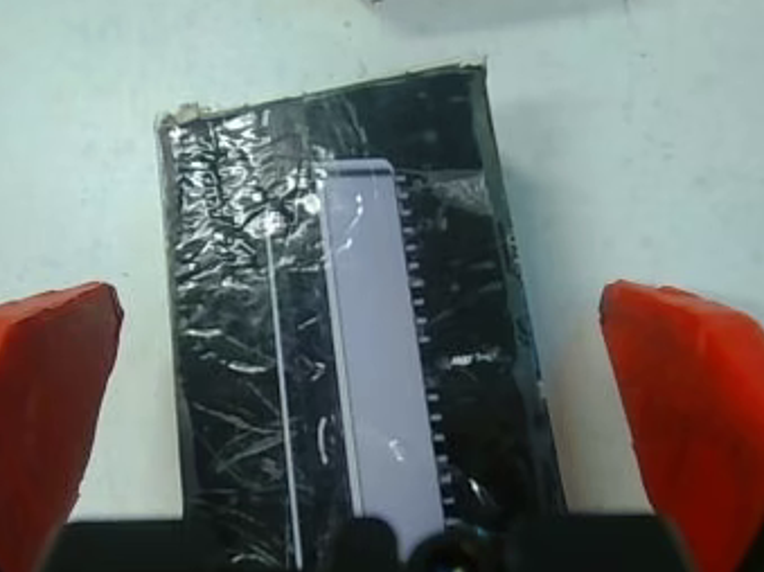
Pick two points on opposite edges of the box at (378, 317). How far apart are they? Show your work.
True size: about 5.7 cm
Opposite edges: (174, 354), (523, 292)
Size in the image = sqrt((523 - 174)^2 + (354 - 292)^2) = 354 px
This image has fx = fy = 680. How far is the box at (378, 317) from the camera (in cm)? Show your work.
Distance = focal length * true size / size in the image = 680 * 5.7 / 354 = 10.9 cm
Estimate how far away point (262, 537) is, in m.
0.102
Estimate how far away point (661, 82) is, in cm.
13.1
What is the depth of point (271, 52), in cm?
14.8
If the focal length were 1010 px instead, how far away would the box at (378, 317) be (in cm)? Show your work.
Distance = focal length * true size / size in the image = 1010 * 5.7 / 354 = 16.3 cm
